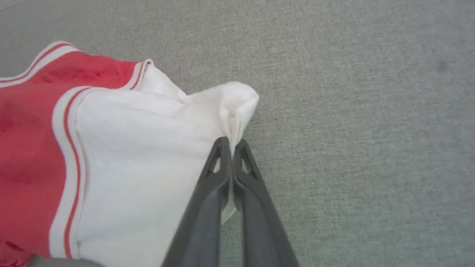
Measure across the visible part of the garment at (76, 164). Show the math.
Physical size ≈ 13.3 cm
Edge pixels: (57, 257), (100, 56)
Size in the image = √((100 - 57)² + (257 - 56)²) = 206 px
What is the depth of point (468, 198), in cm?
10.4
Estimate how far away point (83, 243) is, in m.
0.124
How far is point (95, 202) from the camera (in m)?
0.125
